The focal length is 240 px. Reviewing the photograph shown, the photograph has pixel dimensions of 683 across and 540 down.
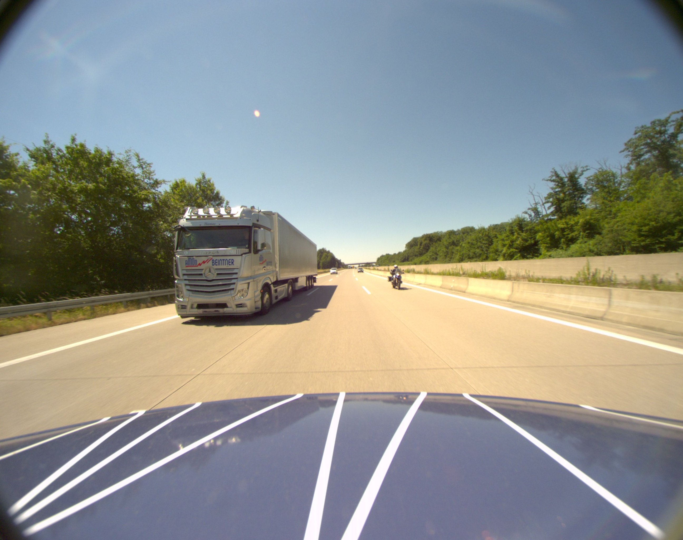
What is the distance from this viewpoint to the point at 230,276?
7.24 meters

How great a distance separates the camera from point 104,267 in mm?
14032

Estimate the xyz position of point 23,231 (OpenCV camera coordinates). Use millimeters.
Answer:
(-13689, -1743, 10280)

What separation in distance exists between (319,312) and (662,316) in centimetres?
872

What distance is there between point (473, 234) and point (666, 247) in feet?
123

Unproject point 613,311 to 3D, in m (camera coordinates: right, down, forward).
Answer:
(6.74, 0.97, 5.98)

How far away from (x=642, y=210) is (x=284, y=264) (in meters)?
36.5

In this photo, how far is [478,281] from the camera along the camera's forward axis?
12.1 m

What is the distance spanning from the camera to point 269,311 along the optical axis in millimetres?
8763

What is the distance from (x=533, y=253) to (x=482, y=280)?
1428 inches

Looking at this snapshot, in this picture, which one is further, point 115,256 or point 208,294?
point 115,256

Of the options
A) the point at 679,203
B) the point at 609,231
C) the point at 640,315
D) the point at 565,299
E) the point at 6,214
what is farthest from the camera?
the point at 609,231

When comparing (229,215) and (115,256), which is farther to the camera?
(115,256)

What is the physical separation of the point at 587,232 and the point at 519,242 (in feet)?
28.3

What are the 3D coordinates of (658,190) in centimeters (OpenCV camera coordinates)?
(3708, -961, 2819)

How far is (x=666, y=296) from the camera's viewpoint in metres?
5.44

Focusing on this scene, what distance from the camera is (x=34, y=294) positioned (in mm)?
10694

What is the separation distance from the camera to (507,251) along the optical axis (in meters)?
43.0

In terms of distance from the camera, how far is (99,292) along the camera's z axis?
14119 millimetres

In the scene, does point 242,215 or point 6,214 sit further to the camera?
point 6,214

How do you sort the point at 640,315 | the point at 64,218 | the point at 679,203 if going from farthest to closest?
the point at 679,203
the point at 64,218
the point at 640,315

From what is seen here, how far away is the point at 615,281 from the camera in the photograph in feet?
26.0

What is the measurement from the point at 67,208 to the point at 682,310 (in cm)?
2214
